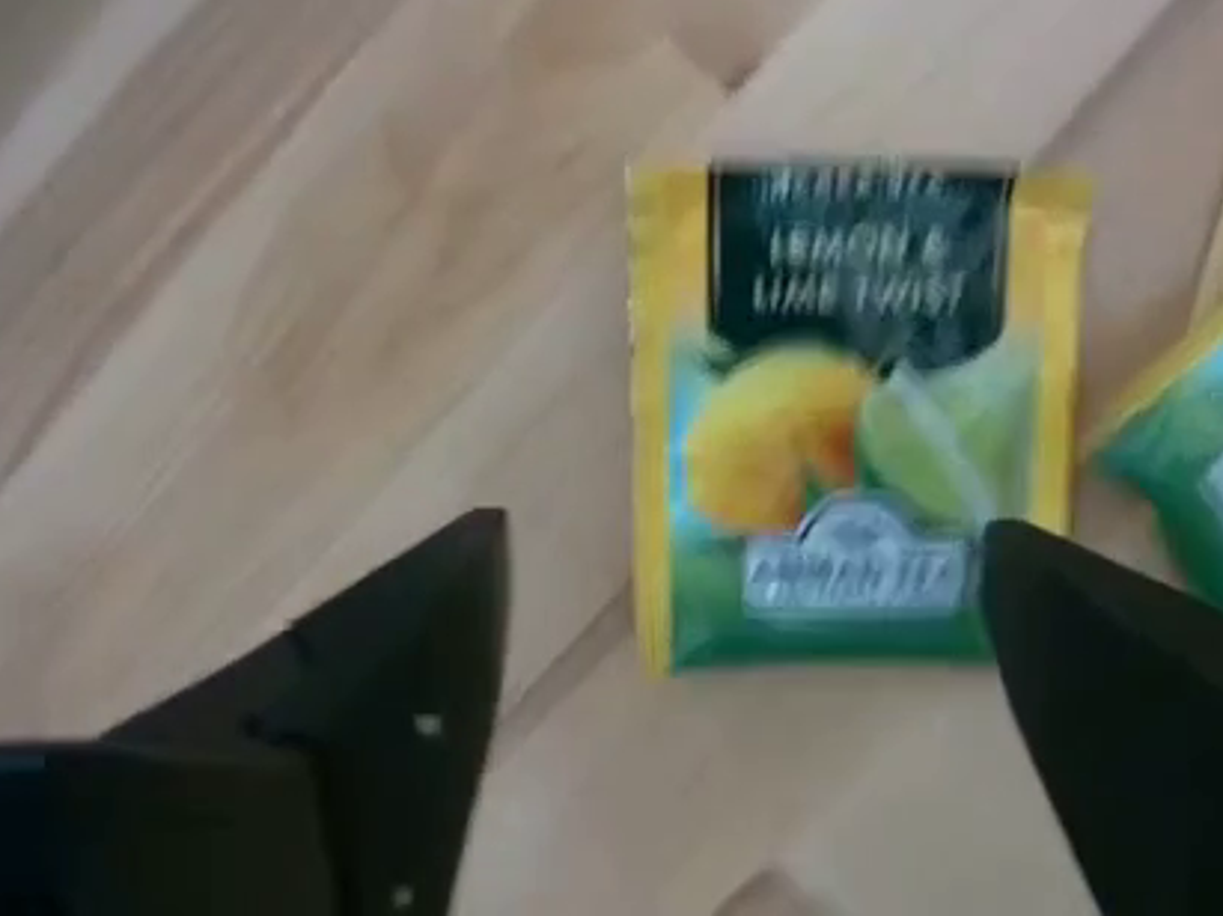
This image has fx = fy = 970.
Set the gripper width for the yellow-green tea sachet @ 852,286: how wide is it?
6.4cm
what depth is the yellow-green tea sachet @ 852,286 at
14.0cm
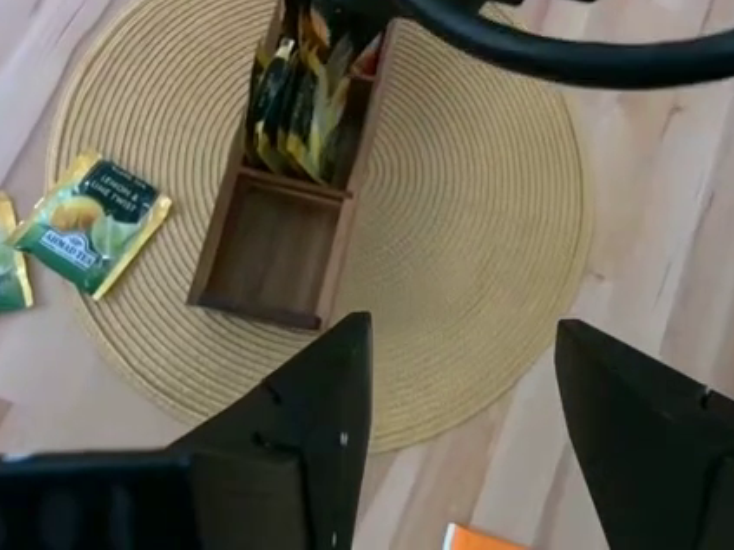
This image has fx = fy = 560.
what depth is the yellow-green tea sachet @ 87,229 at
34.6cm
